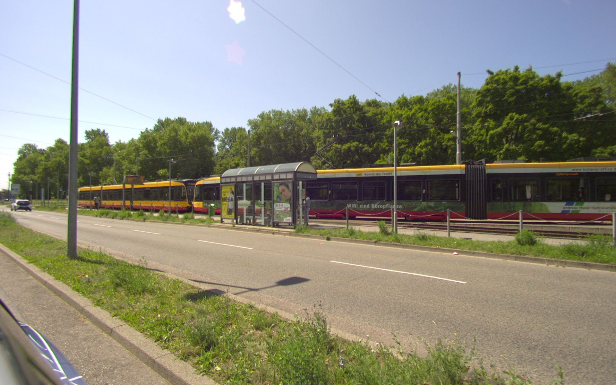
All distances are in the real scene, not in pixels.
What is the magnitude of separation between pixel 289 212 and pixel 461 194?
12139 mm

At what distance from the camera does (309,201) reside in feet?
50.9

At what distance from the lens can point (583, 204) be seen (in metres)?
16.6

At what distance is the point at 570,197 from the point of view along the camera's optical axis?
61.6 ft

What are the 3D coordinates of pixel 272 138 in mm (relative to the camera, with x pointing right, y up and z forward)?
(-7246, 12175, 75610)

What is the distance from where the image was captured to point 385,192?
19820mm

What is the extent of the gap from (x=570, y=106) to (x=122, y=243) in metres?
42.7

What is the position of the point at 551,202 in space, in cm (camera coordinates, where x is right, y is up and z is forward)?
(1318, -58, 1696)

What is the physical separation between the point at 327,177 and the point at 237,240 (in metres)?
10.8

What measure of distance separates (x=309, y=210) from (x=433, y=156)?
90.2 feet

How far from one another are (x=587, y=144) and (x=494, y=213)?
31795mm

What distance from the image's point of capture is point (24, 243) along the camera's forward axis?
9645 mm

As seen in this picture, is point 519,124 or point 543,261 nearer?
point 543,261

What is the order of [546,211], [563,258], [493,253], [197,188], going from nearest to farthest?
[563,258] < [493,253] < [546,211] < [197,188]

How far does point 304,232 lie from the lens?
13.2 meters

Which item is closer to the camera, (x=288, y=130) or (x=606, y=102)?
(x=606, y=102)

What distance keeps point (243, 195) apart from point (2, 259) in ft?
32.0

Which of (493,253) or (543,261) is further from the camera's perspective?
(493,253)

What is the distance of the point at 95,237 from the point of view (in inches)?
498

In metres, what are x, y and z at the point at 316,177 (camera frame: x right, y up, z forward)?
(0.65, 0.67, 15.42)

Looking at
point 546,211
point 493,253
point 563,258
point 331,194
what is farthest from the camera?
point 331,194

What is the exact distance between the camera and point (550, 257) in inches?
308

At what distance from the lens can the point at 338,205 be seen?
21177mm
